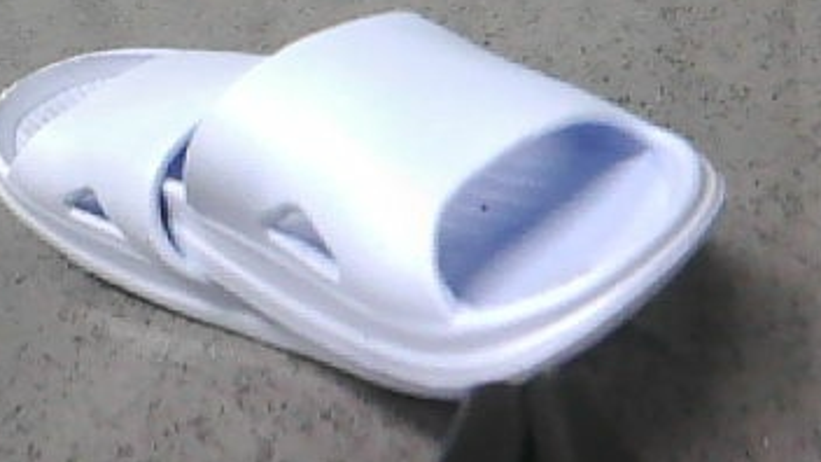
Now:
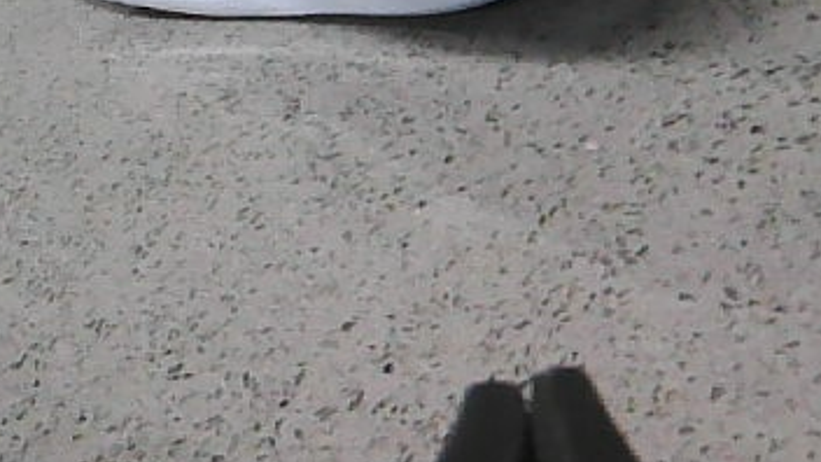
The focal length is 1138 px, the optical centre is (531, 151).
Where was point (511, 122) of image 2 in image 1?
out of view
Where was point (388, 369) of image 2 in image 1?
out of view
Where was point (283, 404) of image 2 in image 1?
out of view
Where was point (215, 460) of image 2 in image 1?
out of view
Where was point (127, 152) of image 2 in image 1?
out of view
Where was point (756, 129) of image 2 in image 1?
out of view
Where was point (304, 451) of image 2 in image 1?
out of view
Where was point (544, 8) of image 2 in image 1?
hidden
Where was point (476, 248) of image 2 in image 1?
out of view
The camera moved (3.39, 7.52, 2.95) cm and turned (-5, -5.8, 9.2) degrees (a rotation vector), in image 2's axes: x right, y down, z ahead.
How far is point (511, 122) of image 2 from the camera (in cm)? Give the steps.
Same point in image 1: out of view, so can't triangulate
Depth by eye: about 25.8 cm
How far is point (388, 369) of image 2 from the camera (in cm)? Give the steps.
Same point in image 1: out of view, so can't triangulate
Depth by eye: about 21.8 cm
